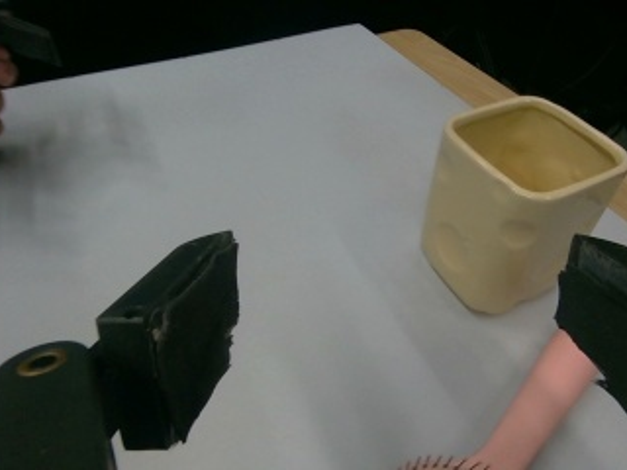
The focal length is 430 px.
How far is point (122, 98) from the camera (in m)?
0.455
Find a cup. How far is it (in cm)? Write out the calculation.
Position in the image: (531, 169)
Edges: (447, 284), (563, 110)
Span in the image = √((563 - 447)² + (284 - 110)²) = 209 px
Real span ≈ 12.8 cm
Distance from the camera = focal length · real span / span in the image = 430 · 12.8 / 209 = 26.3 cm
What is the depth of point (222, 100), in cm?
45.6
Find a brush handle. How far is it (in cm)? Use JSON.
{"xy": [563, 375], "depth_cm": 22.6}
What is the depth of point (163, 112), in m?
0.439
